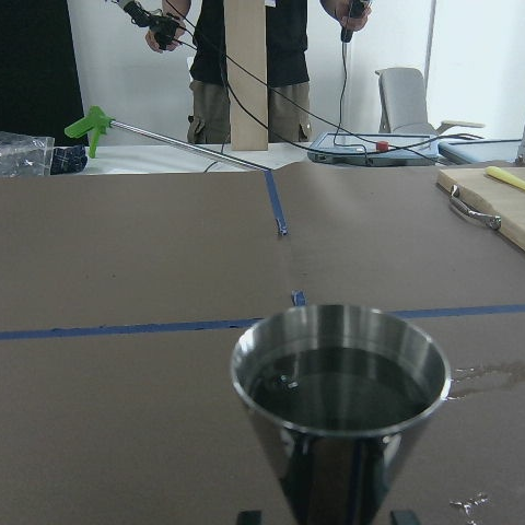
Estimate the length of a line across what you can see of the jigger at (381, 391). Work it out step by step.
Physical size ≈ 5.2 cm
Endpoints: (262, 447), (447, 362)
Apparent size = √((447 - 262)² + (447 - 362)²) = 204 px
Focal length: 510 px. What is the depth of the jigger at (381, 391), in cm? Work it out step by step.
Depth = focal length · physical size / apparent size = 510 · 5.2 / 204 = 13.0 cm
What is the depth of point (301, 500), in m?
0.14
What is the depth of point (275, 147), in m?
1.34
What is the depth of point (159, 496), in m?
0.22
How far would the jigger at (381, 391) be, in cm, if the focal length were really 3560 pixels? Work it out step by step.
Depth = focal length · physical size / apparent size = 3560 · 5.2 / 204 = 90.7 cm
